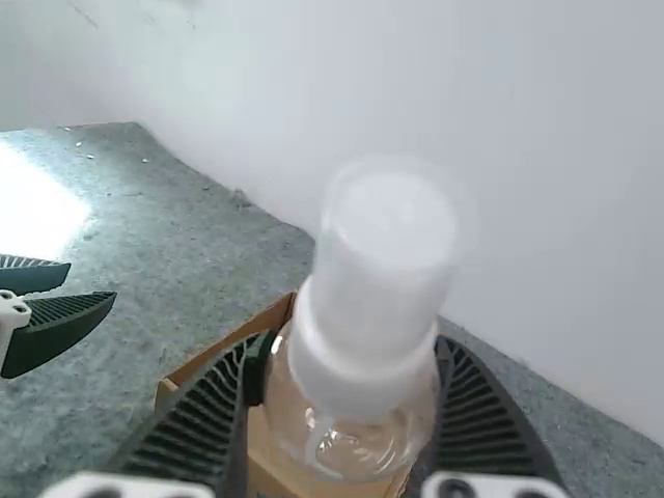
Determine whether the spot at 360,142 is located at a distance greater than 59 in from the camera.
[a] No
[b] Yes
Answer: a
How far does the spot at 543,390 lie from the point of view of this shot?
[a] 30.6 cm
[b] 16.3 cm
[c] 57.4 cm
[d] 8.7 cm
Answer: c
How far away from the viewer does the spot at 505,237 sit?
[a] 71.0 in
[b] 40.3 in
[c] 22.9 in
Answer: c
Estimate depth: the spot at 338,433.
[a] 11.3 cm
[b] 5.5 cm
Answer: a
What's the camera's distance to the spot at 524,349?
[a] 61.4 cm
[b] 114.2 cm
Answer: a
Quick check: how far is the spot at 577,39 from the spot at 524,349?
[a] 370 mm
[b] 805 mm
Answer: a
